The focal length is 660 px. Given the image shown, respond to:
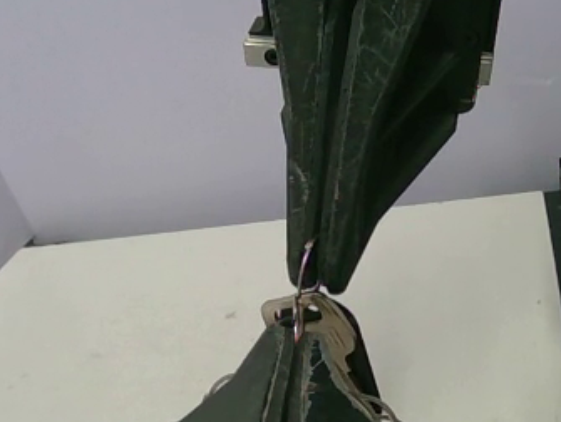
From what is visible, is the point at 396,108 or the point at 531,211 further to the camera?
the point at 531,211

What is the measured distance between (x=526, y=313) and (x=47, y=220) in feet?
2.279

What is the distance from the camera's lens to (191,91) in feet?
2.663

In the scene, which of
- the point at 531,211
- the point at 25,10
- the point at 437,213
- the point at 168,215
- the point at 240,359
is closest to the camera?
the point at 240,359

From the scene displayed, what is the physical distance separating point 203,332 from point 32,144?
416mm

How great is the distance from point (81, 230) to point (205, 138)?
261 millimetres

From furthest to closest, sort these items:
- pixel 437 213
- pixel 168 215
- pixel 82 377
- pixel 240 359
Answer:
pixel 168 215, pixel 437 213, pixel 82 377, pixel 240 359

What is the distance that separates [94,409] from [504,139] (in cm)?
52.4

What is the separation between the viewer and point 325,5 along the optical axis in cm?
15.8

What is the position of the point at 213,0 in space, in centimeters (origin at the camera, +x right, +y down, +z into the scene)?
(-7.2, -22.9, 74.9)

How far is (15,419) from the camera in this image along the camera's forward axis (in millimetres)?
614

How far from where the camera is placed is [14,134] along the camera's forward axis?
2.975 ft

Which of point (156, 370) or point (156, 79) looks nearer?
point (156, 370)

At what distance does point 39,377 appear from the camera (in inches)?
25.99

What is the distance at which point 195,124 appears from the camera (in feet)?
2.736

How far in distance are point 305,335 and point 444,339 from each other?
450mm

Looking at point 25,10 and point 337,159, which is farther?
point 25,10

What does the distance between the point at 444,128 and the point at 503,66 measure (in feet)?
1.848

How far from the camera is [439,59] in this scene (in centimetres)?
17.6

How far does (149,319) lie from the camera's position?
0.701 m

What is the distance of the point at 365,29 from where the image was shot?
0.155 meters

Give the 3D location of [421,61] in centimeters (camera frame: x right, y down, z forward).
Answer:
(3.6, -3.8, 17.0)

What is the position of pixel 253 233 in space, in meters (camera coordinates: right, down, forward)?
(-0.031, 0.028, 0.802)
